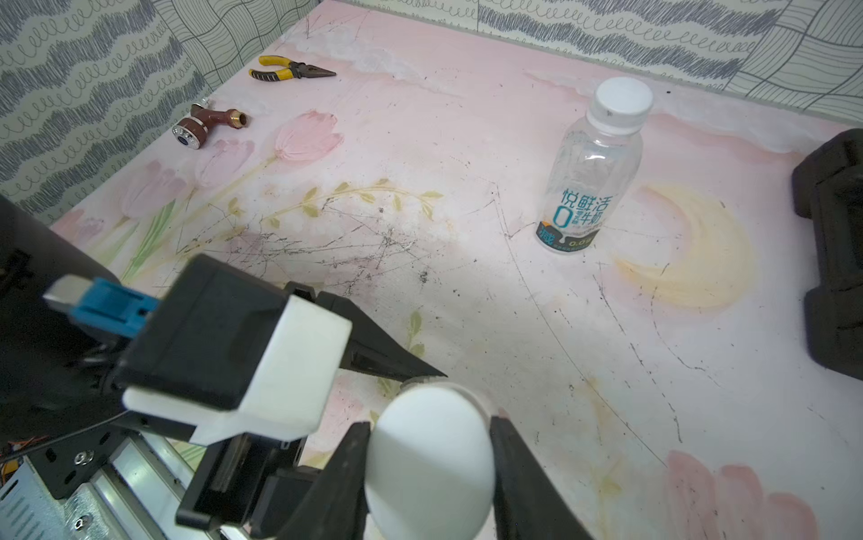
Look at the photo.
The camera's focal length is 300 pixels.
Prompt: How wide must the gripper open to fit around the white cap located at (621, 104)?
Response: 1.5 inches.

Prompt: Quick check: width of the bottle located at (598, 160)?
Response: 2.4 inches.

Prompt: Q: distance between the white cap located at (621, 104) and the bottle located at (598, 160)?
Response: 1.6 inches.

